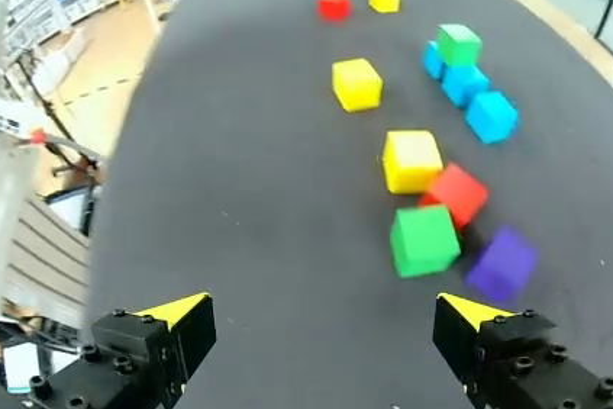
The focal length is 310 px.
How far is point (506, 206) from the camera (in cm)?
20.2
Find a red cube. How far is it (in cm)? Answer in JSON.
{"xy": [457, 190], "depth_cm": 17.4}
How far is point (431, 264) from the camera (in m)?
0.162
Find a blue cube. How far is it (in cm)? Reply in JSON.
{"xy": [491, 115], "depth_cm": 21.6}
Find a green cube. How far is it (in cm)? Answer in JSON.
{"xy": [460, 45], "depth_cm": 22.9}
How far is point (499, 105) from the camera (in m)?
0.221
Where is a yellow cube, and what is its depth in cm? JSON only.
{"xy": [410, 158], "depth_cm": 18.7}
